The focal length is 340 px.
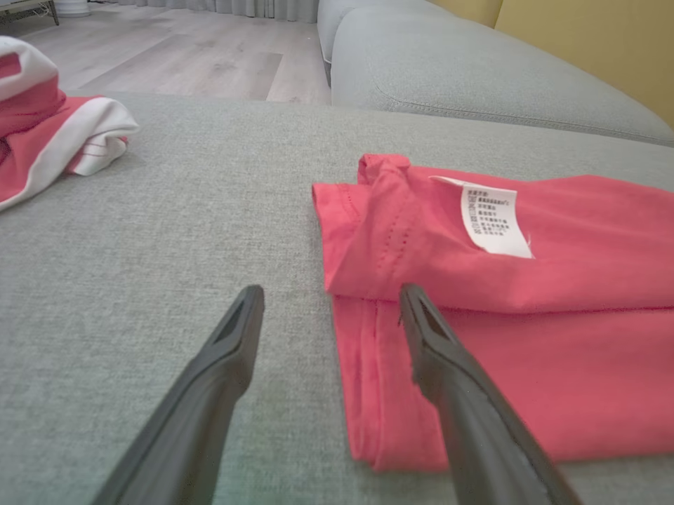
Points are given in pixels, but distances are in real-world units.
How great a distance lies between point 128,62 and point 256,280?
6.557ft

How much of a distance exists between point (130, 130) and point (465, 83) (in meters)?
0.512

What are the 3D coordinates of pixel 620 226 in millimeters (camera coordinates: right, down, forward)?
(151, -14, 182)

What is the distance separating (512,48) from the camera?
30.78 inches

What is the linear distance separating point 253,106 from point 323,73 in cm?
171.4

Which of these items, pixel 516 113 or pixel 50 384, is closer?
pixel 50 384

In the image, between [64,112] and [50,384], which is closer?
[50,384]

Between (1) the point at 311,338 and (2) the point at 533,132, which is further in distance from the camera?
(2) the point at 533,132

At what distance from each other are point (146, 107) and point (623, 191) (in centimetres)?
33.8

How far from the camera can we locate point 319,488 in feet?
0.291

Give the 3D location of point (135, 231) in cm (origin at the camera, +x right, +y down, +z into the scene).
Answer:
(-9.0, -1.0, 15.2)

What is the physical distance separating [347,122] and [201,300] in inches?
8.18

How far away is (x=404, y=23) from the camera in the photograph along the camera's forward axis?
2.930 feet

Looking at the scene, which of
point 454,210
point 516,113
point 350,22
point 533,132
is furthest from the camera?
point 350,22

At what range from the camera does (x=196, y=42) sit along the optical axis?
81.23 inches

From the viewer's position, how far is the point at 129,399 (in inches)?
3.91

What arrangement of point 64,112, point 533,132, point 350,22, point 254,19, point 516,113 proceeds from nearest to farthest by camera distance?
point 64,112 → point 533,132 → point 516,113 → point 350,22 → point 254,19

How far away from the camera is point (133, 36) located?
2015mm

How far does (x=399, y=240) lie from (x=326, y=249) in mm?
32

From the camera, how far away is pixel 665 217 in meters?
0.192

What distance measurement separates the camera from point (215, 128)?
24.7 cm

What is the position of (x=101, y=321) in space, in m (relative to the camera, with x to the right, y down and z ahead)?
(-0.083, 0.024, 0.117)

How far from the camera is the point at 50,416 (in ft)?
0.306
